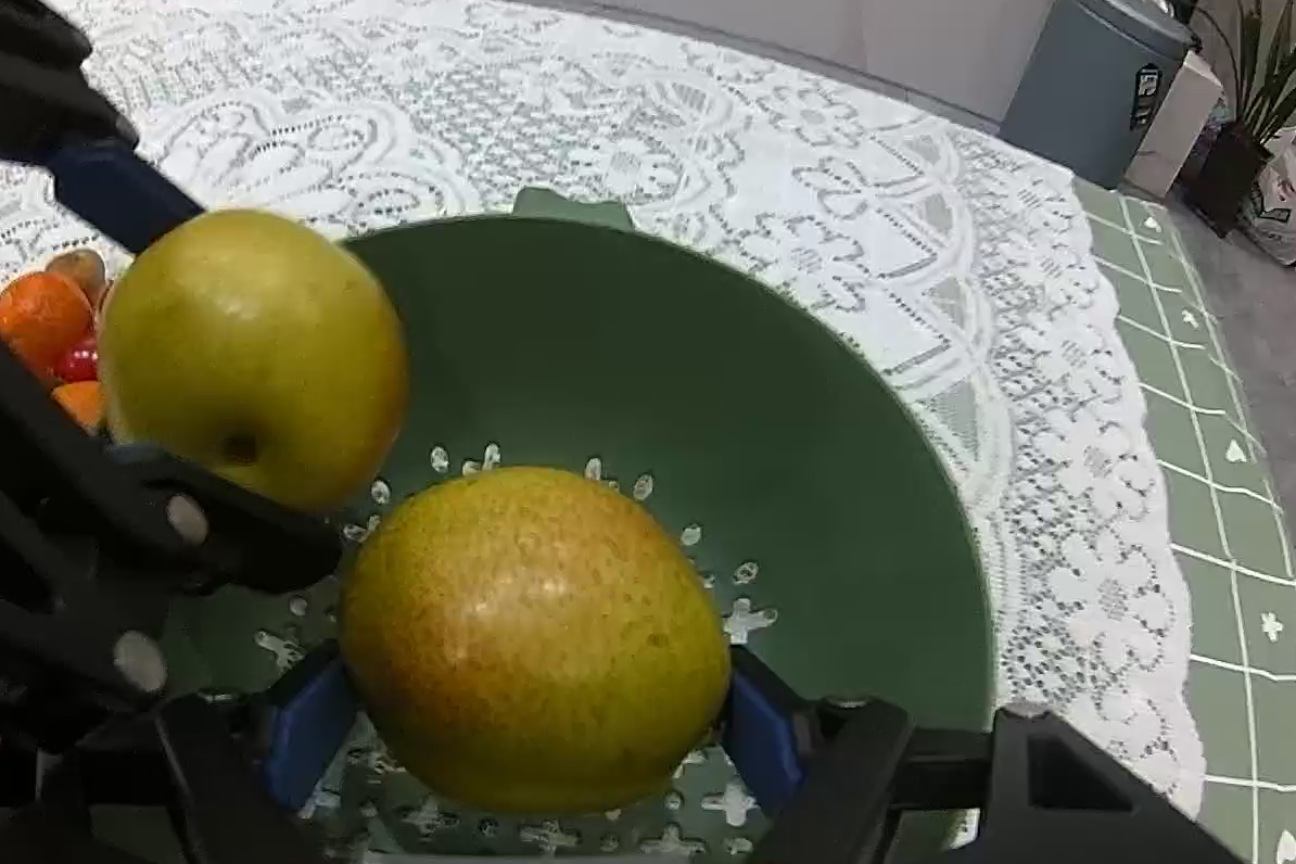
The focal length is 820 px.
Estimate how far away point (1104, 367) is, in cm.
31.7
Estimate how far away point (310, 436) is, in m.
0.13
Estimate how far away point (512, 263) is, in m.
0.21
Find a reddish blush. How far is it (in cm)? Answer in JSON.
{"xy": [531, 638], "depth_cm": 10.6}
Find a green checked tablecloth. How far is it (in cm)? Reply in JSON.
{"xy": [1222, 494], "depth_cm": 27.8}
